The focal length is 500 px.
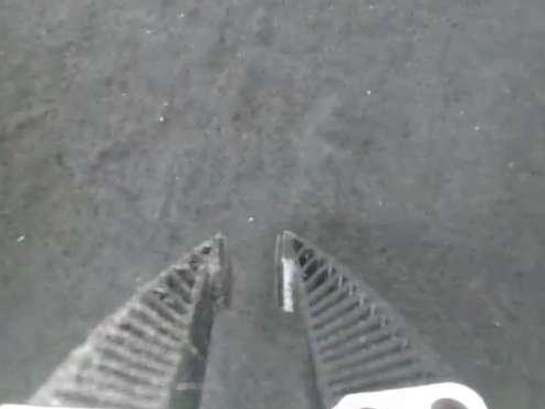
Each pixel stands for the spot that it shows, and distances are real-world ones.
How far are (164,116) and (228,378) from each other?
7.4 centimetres

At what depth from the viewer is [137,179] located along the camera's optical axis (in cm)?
13.9

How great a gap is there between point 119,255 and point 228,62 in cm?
6.1

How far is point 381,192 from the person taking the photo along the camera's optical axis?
5.46 inches

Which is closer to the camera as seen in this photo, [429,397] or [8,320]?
[429,397]

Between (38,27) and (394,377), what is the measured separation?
0.412ft

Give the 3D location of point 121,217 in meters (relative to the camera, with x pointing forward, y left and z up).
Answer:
(0.139, 0.042, -0.003)

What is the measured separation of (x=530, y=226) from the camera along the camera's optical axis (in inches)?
5.47

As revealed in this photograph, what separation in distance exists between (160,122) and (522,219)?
10.3cm

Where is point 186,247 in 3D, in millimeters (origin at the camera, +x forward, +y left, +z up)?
(140, 24, -12)

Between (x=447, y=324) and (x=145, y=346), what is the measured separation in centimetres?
8.6

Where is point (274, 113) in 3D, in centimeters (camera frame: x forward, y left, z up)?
(13.8, -0.1, 2.5)

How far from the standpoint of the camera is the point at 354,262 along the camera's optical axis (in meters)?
0.139

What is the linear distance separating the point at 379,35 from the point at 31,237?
0.364 ft

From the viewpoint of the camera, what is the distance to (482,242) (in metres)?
0.139

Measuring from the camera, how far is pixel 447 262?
13.9 centimetres

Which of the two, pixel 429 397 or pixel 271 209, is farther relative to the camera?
pixel 271 209

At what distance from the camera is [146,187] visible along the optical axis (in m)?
0.139

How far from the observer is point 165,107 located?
13.8 centimetres

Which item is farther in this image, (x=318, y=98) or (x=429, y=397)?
(x=318, y=98)

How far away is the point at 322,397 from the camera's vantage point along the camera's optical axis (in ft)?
0.273
